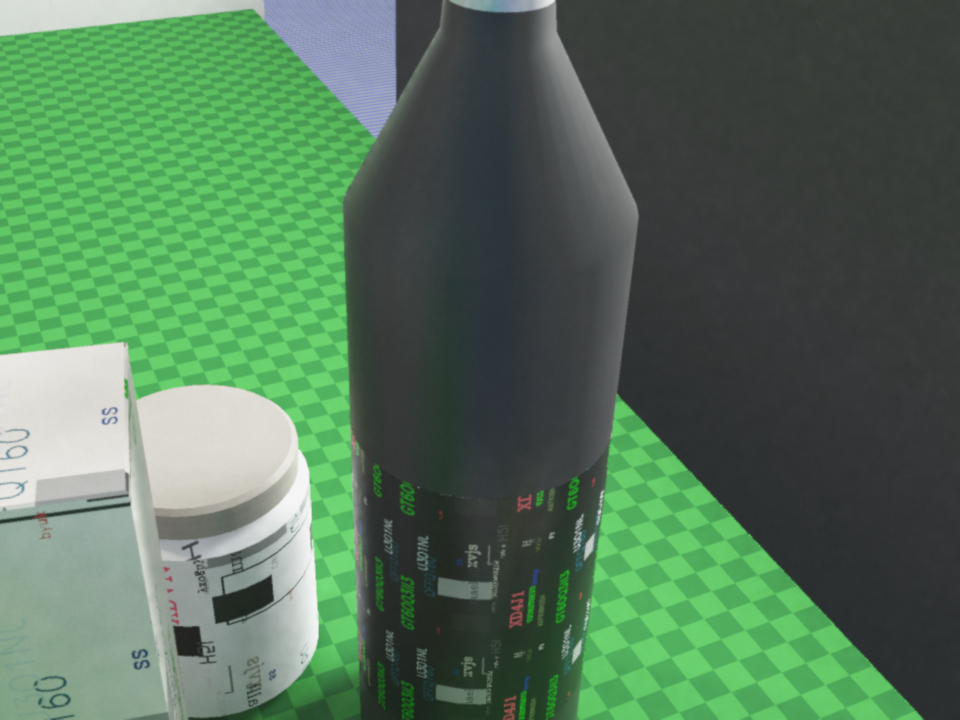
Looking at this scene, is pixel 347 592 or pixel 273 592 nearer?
pixel 273 592

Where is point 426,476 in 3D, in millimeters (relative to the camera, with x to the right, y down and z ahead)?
(-16, 35, 357)

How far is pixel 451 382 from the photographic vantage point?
0.334 metres

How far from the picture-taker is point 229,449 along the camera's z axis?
441 millimetres

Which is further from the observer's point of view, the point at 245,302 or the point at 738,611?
the point at 245,302

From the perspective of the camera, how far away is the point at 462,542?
1.206 ft

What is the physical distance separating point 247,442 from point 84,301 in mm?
336

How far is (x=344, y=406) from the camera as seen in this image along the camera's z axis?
652mm

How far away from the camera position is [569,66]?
32.2cm

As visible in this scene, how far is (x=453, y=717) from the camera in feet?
1.363

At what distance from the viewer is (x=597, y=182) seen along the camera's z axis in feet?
1.065

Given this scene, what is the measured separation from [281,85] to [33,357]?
0.751 m

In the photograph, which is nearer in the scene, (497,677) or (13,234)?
(497,677)

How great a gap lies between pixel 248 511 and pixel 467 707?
105 mm

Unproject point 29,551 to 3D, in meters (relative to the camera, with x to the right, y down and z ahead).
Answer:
(-0.111, 0.047, 0.288)

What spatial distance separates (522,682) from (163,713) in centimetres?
13.1

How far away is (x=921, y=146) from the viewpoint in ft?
2.101
